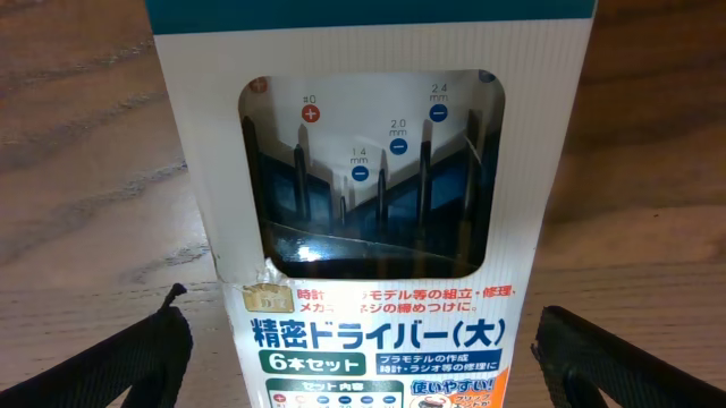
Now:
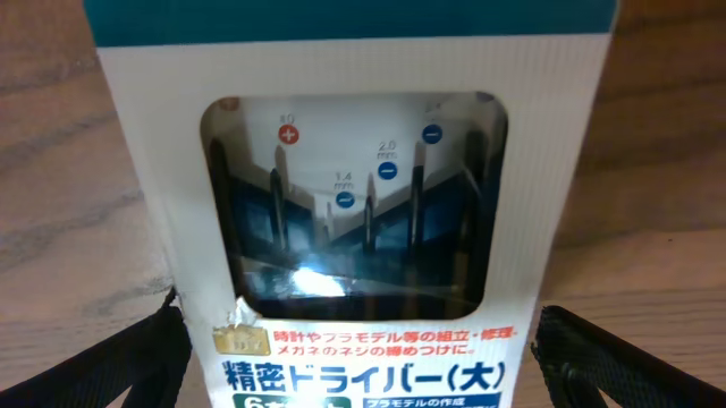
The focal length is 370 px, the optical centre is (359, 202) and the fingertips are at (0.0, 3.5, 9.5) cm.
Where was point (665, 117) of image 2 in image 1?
[648, 99]
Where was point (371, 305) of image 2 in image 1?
[384, 265]
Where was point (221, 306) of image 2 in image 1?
[252, 266]
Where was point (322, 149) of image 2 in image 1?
[340, 126]
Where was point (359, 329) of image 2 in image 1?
[373, 287]
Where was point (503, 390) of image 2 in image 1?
[503, 347]
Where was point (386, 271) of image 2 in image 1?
[397, 236]
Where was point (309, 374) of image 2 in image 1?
[328, 331]
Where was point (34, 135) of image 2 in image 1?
[84, 116]
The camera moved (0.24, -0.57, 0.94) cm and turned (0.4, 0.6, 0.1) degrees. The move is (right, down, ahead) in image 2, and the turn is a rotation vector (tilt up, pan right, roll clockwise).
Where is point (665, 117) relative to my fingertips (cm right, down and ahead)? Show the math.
Same point in image 1: (648, 99)
Lens distortion: small
Corrected for the turn = (648, 99) rotated by (-0.4, -0.6, -0.1) degrees = (641, 102)
Shift in x = 641 − 665 = -24 px
Pixels from centre = 641 − 359 = 282 px
Depth = (focal length × move right − pixels from centre × move ahead) ÷ shift = (370 × 0.24 − 282 × 0.94) ÷ (-24) = (88.8 − 265.08) ÷ (-24) = -176.28 ÷ (-24) = 7.3 cm
Right of the camera = (x − centre x) × depth ÷ focal length = (665 − 359) × 7.3 ÷ 370 = 6.0 cm
Down from the camera = (y − centre y) × depth ÷ focal length = (117 − 202) × 7.3 ÷ 370 = -1.7 cm
From the fingertips = (right, down, depth) − fingertips = (6.0, -1.7, 7.3) − (0.0, 3.5, 9.5) = (6.0, -5.2, -2.2) cm
Between the fingers? no
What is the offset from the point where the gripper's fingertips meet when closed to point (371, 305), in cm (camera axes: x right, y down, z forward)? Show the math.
Same point in image 1: (384, 265)
Lens distortion: small
Corrected for the turn = (384, 265) rotated by (-0.4, -0.6, -0.1) degrees = (380, 268)
Shift in y = 268 − 305 = -37 px
Pixels from centre = 268 − 202 = 66 px
Depth = (focal length × move down − pixels from centre × move ahead) ÷ shift = (370 × (-0.57) − 66 × 0.94) ÷ (-37) = (-210.9 − 62.04) ÷ (-37) = -272.94 ÷ (-37) = 7.4 cm
Right of the camera = (x − centre x) × depth ÷ focal length = (371 − 359) × 7.4 ÷ 370 = 0.2 cm
Down from the camera = (y − centre y) × depth ÷ focal length = (305 − 202) × 7.4 ÷ 370 = 2.1 cm
From the fingertips = (right, down, depth) − fingertips = (0.2, 2.1, 7.4) − (0.0, 3.5, 9.5) = (0.2, -1.4, -2.1) cm
Between the fingers? no
